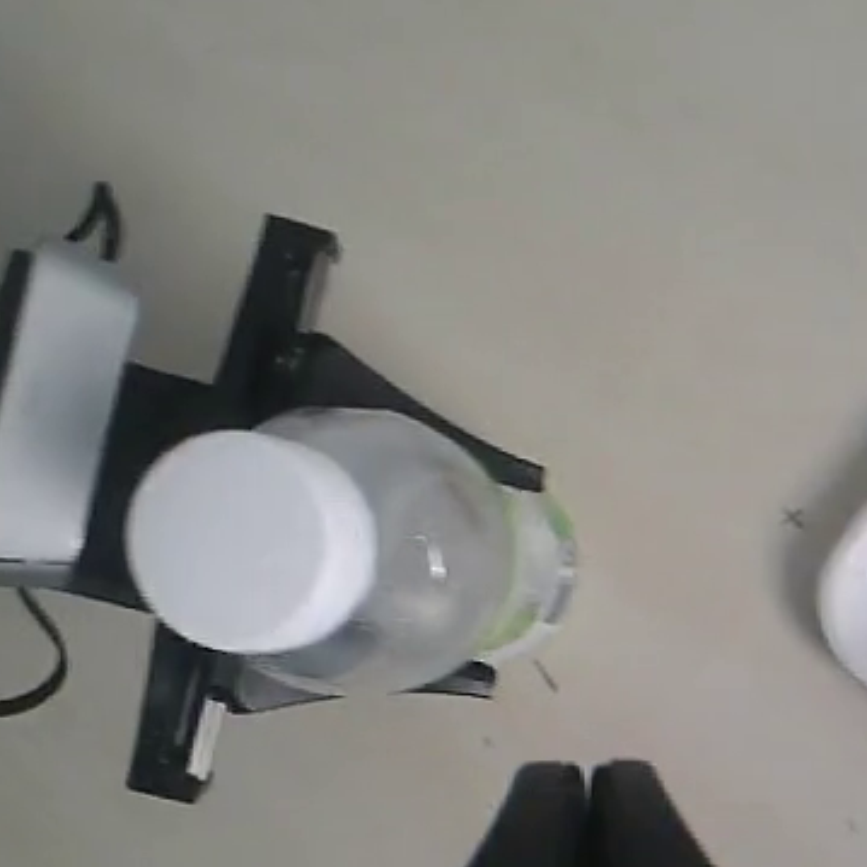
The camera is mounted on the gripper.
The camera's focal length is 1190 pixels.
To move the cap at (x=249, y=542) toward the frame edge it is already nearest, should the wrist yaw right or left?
right
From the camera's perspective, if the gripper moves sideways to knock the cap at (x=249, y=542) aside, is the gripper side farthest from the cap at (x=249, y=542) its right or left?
right
